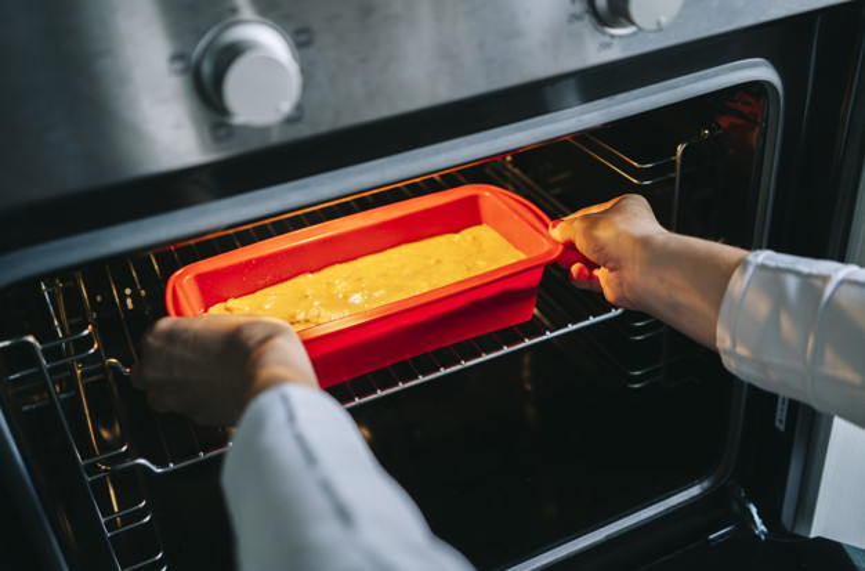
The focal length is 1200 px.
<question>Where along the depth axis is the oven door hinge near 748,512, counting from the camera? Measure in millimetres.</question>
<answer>around 841 millimetres</answer>
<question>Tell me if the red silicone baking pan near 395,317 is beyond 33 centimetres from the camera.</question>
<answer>yes</answer>
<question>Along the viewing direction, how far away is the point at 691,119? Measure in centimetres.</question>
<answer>around 74.7 centimetres</answer>
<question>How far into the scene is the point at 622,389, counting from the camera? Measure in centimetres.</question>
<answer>around 93.4 centimetres</answer>
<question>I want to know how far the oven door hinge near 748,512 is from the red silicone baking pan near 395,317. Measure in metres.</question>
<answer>around 0.300 metres</answer>
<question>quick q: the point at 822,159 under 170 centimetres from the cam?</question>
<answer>yes</answer>
